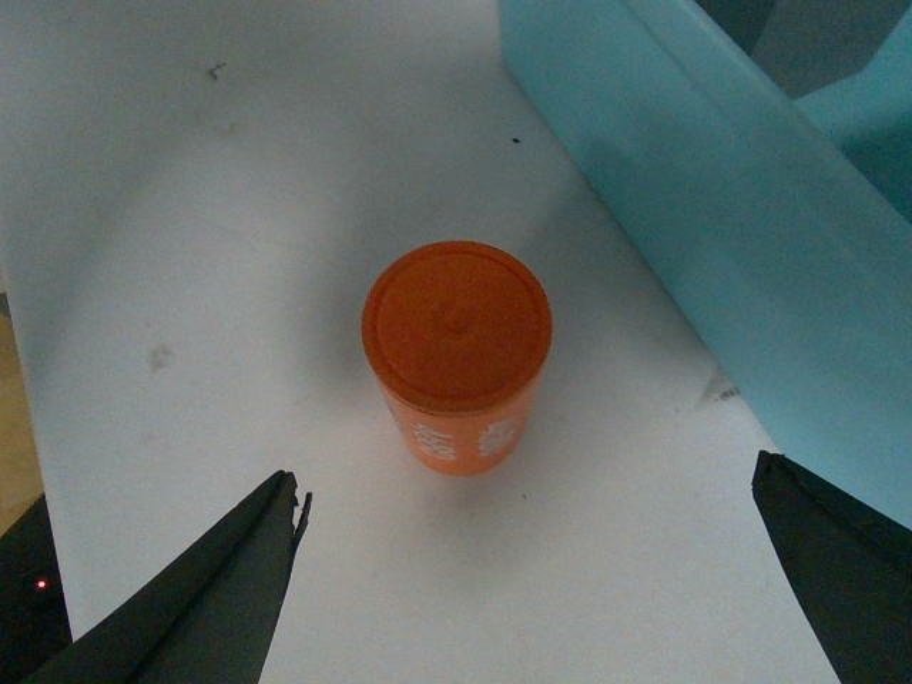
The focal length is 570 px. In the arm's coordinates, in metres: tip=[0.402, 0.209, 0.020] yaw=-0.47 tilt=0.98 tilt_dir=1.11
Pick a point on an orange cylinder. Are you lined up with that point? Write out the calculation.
Orange cylinder: pixel (458, 314)
Going straight down, the gripper lands at: (477, 547)
Error right in the picture ≈ -0.007 m
Error up in the picture ≈ 0.043 m
Picture right, in the arm's axes = (cos(yaw), sin(yaw)) = (cos(-0.47), sin(-0.47)) = (0.892, -0.453)
Picture up, in the arm's axes = (-sin(yaw), cos(yaw)) = (0.453, 0.892)
Move = error right * picture right + error up * picture up = -0.007 * (0.892, -0.453) + 0.043 * (0.453, 0.892) = (0.013, 0.042) m
Goal = tip + move = (0.402, 0.209) + (0.013, 0.042) = (0.415, 0.251) m
Length of the move = sqrt(0.013^2 + 0.042^2) = 0.044 m
Lined up (within 0.02 m)? 0.044 >= 0.02, so no
